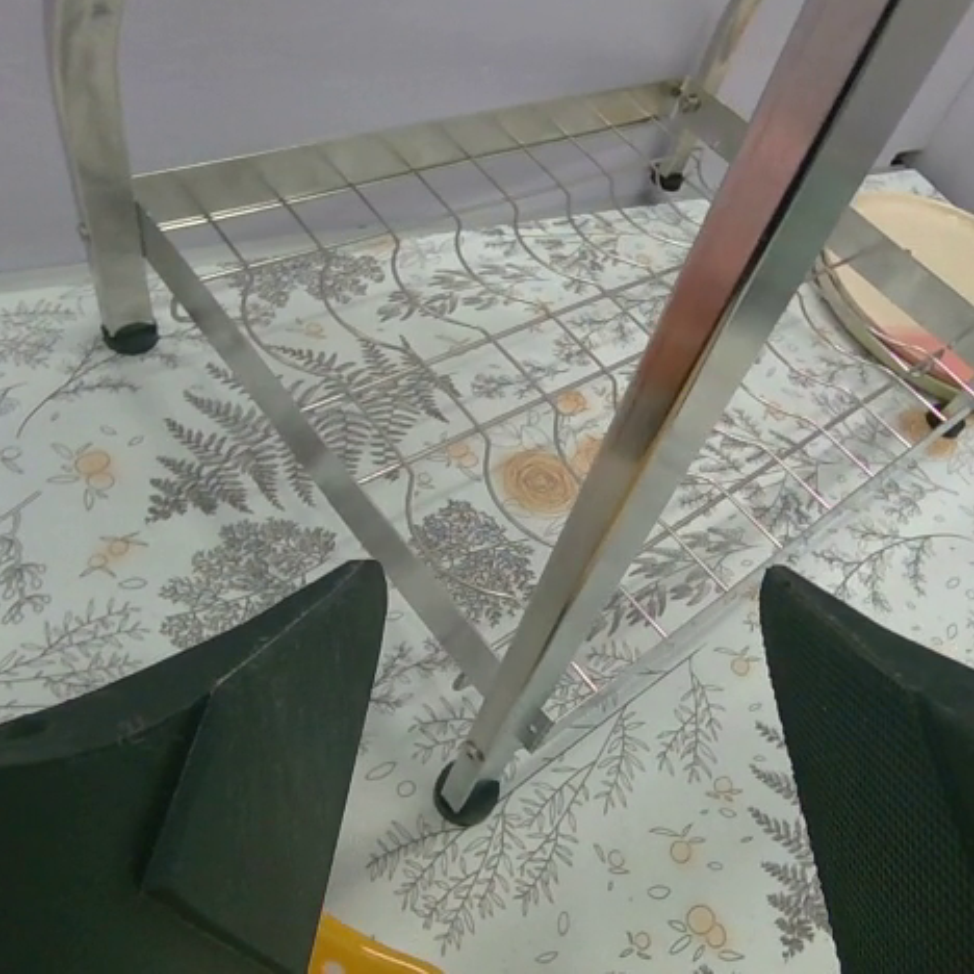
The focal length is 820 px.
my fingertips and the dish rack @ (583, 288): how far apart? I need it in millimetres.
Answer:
370
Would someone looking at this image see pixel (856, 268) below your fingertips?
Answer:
no
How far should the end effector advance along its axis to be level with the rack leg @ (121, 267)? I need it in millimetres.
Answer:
208
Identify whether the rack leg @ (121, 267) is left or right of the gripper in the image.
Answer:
left
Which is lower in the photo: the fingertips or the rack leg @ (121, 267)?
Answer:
the fingertips
